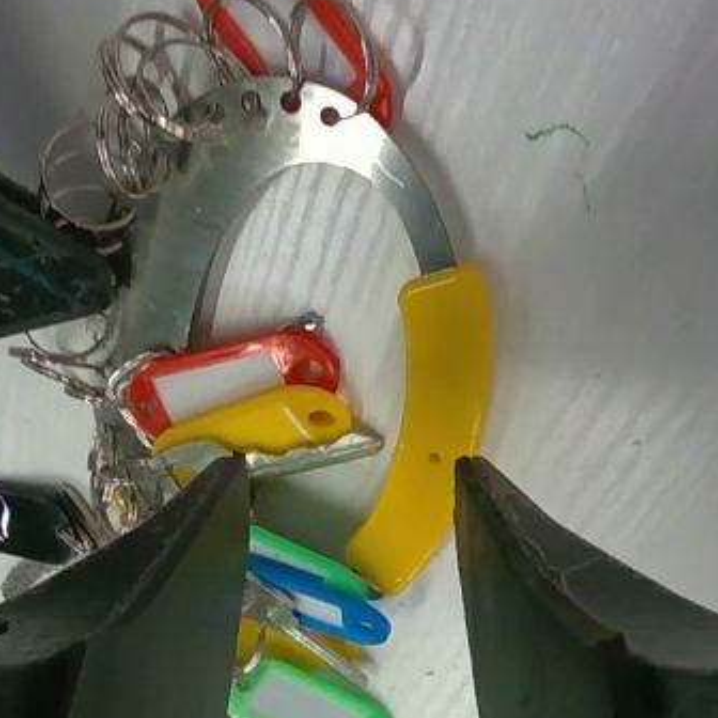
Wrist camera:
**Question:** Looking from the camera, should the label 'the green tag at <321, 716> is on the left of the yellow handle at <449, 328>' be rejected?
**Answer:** No

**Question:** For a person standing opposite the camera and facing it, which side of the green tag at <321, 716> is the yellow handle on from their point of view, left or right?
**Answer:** Left

